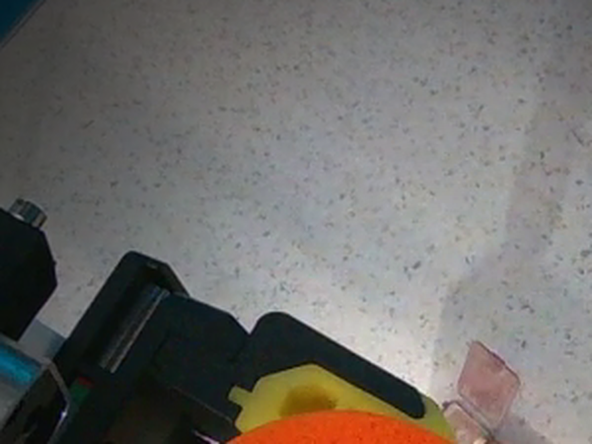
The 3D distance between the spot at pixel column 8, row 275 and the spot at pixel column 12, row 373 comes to nineteen millimetres.
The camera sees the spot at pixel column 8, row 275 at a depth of one hundred eleven millimetres.
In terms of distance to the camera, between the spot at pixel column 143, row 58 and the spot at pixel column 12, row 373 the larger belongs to the spot at pixel column 143, row 58.
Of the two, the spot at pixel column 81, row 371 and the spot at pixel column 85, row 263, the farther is the spot at pixel column 85, row 263.
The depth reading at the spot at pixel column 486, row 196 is four hundred nine millimetres.
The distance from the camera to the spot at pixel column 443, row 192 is four hundred twenty-one millimetres.
